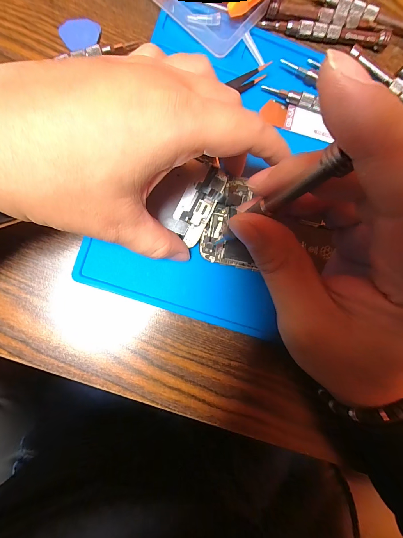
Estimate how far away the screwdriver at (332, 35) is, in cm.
19.7
